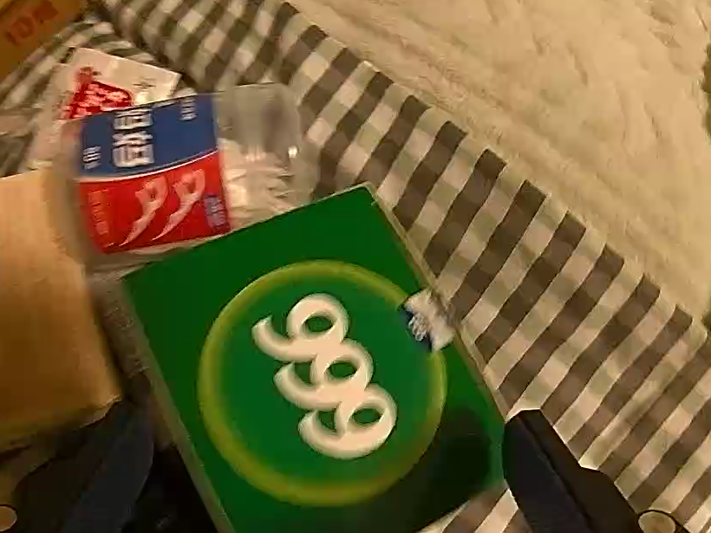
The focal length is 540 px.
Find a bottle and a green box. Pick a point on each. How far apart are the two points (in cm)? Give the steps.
Bottle: pixel (173, 172), depth: about 18.8 cm
Green box: pixel (319, 382), depth: about 13.5 cm
Offset across the image: about 8.5 cm
Depth offset = 18.8 - 13.5 = 5.3 cm
Distance = sqrt(offset across the image^2 + depth offset^2) = sqrt(8.5^2 + 5.3^2) = 10.0 cm
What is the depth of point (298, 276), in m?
0.143
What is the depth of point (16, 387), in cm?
17.0
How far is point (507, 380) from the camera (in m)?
0.197
